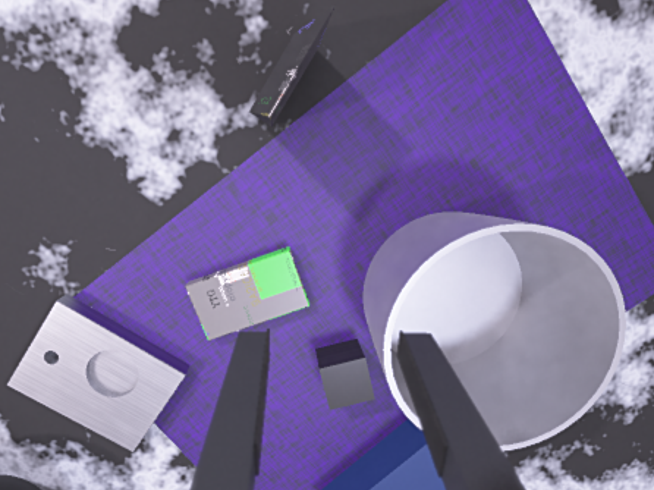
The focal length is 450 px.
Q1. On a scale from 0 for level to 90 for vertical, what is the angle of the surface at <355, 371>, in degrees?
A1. 0

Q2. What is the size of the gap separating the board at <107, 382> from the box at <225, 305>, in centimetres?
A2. 3.0

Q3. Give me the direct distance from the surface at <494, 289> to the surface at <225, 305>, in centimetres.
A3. 19.8

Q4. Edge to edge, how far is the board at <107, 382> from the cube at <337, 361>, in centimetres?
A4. 9.5

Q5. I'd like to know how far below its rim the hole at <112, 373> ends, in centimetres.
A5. 0.6

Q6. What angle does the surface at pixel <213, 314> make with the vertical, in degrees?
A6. 90

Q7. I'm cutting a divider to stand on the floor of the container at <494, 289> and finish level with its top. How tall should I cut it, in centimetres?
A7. 9.0

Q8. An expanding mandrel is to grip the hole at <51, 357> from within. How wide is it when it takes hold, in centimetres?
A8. 1.1

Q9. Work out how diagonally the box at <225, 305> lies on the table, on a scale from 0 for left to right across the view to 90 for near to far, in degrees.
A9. 18

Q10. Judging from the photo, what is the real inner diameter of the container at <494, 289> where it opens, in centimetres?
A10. 12.6

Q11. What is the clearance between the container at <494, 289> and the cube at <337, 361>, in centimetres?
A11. 0.9

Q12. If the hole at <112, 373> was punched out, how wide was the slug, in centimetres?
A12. 3.7

